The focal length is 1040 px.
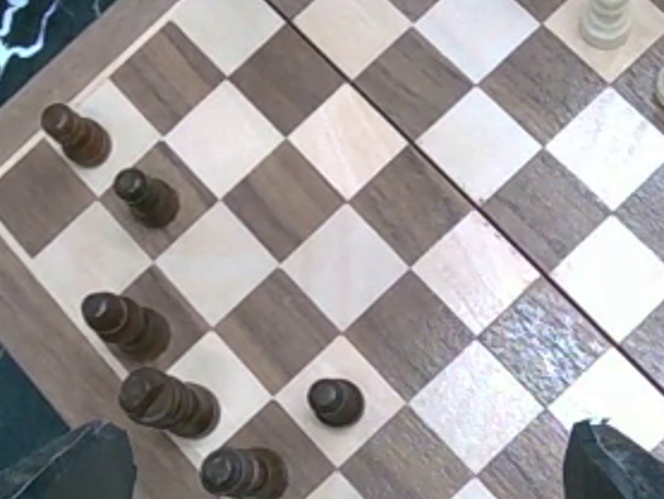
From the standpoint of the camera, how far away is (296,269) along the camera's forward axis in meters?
0.337

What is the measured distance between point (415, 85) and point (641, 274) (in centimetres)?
9.6

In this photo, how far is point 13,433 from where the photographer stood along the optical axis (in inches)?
14.47

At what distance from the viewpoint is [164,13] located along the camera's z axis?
36.9cm

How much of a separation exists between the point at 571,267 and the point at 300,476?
106mm

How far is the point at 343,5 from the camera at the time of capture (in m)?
0.356

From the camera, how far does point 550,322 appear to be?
317mm

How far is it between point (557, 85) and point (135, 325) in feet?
0.502

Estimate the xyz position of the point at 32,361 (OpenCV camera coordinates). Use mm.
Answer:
(-98, 37, 346)

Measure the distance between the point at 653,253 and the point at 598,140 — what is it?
4.0 centimetres

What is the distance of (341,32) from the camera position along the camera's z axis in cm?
35.4

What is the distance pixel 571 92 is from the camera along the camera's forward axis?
334 mm

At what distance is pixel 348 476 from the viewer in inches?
12.48

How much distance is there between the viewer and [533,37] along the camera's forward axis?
34.2 centimetres

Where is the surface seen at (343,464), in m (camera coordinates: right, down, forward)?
(0.004, 0.066, 0.318)

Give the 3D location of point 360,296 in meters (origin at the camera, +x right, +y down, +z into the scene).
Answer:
(0.010, 0.015, 0.330)

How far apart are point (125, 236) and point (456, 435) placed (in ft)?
0.419
